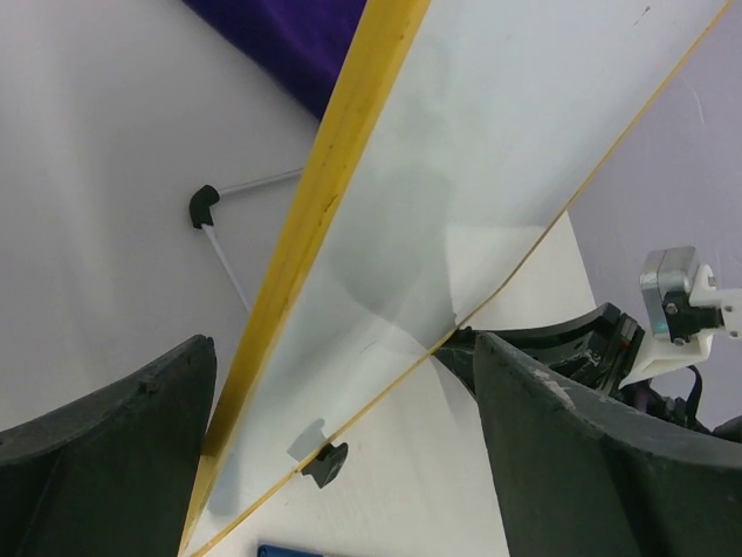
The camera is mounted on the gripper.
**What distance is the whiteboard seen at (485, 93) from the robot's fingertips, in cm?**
7.9 cm.

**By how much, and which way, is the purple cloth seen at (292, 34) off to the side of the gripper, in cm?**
Left 3.4 cm.

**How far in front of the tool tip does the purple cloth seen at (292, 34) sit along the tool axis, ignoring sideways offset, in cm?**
25.4 cm.

